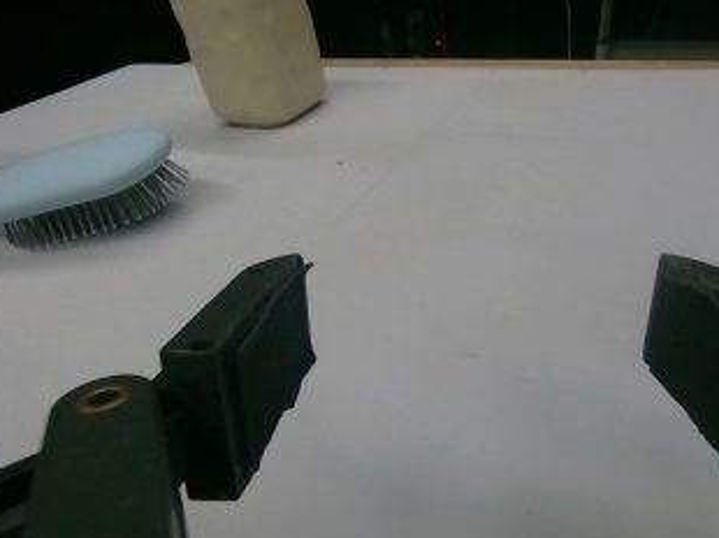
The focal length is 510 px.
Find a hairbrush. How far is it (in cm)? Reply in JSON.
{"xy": [73, 175], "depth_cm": 26.9}
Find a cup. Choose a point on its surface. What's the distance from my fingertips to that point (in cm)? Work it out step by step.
Where the fingertips would meet: pixel (477, 302), depth ≈ 11.2 cm
Cup: pixel (251, 54), depth ≈ 36.9 cm
Ahead = object depth − fingertip depth = 36.9 − 11.2 = 25.7 cm
Right of the fingertips ≈ -14.5 cm
Down from the fingertips ≈ -16.7 cm
Distance = √(ahead² + right² + down²) = √(25.7² + (-14.5)² + (-16.7)²) = 33.9 cm
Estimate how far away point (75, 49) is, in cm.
102.5
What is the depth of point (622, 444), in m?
0.15
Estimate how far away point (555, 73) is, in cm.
44.0
